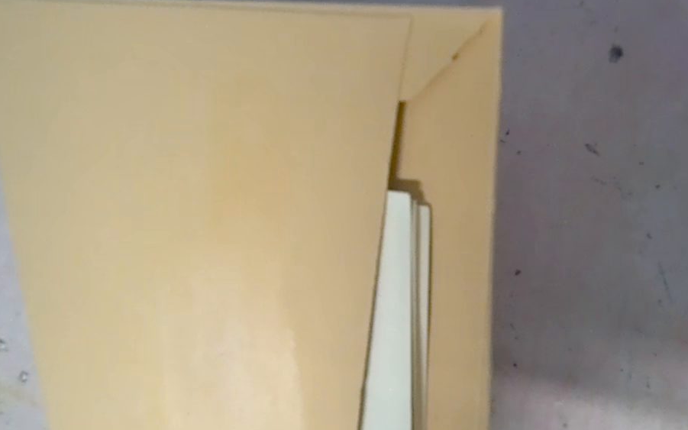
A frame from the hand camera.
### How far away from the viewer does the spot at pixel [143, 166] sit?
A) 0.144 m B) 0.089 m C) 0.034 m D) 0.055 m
A) 0.144 m

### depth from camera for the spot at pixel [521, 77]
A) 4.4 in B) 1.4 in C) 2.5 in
A) 4.4 in

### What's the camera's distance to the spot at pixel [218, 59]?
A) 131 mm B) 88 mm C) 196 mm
A) 131 mm

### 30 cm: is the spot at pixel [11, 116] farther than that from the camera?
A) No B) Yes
A) No

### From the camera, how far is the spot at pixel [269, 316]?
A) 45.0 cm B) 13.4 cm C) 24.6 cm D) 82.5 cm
B) 13.4 cm

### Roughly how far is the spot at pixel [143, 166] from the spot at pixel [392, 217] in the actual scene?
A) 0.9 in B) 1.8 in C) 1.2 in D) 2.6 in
D) 2.6 in

